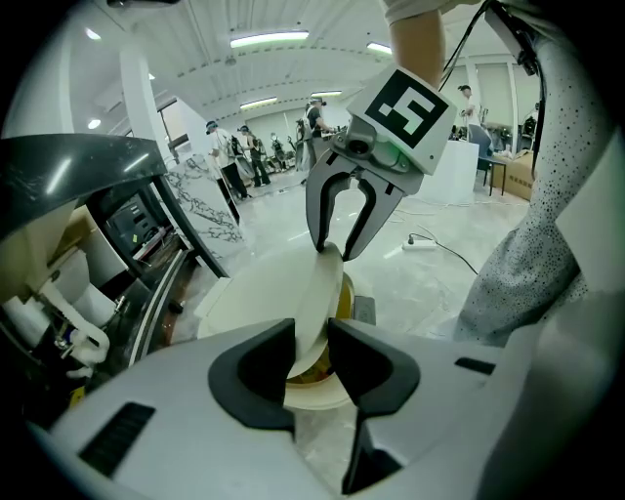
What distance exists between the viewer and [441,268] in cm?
62.6

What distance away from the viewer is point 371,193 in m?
0.14

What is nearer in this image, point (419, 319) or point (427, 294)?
point (419, 319)

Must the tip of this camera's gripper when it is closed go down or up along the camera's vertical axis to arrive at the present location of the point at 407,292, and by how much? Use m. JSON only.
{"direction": "down", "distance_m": 0.150}

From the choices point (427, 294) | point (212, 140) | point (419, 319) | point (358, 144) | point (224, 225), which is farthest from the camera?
point (212, 140)

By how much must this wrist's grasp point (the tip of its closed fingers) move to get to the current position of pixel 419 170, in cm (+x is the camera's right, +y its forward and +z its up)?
(9.8, 0.6, 13.0)

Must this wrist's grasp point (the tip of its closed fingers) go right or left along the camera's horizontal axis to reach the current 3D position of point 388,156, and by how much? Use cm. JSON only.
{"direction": "right", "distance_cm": 6.5}

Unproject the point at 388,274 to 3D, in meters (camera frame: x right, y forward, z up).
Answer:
(0.394, 0.699, -0.136)

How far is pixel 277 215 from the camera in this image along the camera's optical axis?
1.66m

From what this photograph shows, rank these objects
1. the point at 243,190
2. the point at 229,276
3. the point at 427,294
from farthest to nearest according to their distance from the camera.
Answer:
the point at 243,190 → the point at 229,276 → the point at 427,294

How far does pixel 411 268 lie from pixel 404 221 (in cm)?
49.7

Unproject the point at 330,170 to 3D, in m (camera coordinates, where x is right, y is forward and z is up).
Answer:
(0.021, 0.149, 0.084)

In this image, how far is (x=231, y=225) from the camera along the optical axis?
1108mm

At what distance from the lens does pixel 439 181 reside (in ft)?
3.48

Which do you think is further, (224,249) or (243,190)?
(243,190)

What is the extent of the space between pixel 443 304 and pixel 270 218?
1.66 metres

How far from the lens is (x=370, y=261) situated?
80.0 centimetres

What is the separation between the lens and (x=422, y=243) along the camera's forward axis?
762mm

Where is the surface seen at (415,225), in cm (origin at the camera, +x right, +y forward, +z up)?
(77.2, 95.4, 17.1)

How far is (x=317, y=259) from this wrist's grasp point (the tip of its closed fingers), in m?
0.07

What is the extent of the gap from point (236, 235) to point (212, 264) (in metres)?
0.54

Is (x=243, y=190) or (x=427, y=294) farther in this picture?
(x=243, y=190)

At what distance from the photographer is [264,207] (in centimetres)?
202.9

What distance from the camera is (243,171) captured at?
2.51m

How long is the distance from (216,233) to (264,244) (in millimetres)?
406

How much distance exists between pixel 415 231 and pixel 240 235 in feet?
4.41

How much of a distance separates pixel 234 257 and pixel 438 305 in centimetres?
136.2
